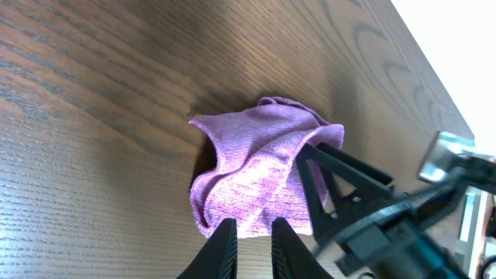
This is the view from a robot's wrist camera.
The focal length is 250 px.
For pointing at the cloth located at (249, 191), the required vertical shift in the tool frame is down.
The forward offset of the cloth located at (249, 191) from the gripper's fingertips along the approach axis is 11.1 centimetres.
